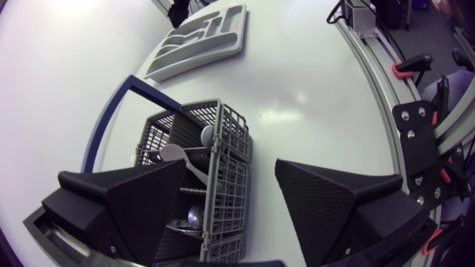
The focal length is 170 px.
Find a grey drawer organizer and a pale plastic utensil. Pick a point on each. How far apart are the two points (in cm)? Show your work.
Grey drawer organizer: pixel (205, 41), depth ≈ 45.6 cm
Pale plastic utensil: pixel (208, 130), depth ≈ 18.1 cm
Gap in the image plane ≈ 25.3 cm
Depth gap = 45.6 - 18.1 = 27.5 cm
Total distance = √(gap in the image plane² + depth gap²) = √(25.3² + 27.5²) = 37.4 cm
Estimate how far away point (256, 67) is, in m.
0.364
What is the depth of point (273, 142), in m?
0.269
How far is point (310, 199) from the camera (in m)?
0.067
